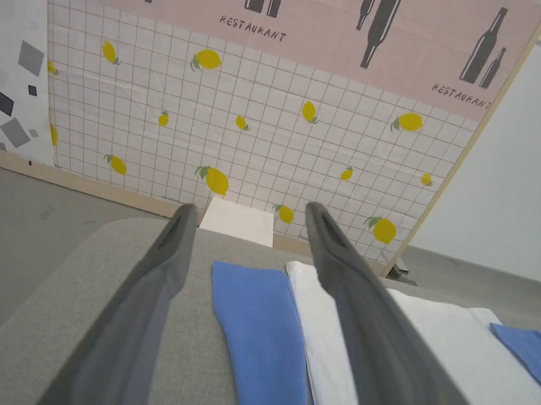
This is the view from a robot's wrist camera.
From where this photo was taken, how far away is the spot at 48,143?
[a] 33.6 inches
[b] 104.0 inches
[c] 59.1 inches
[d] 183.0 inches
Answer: [a] 33.6 inches
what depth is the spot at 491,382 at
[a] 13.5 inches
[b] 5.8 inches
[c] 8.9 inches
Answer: [a] 13.5 inches
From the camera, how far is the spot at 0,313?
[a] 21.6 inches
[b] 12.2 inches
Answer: [a] 21.6 inches
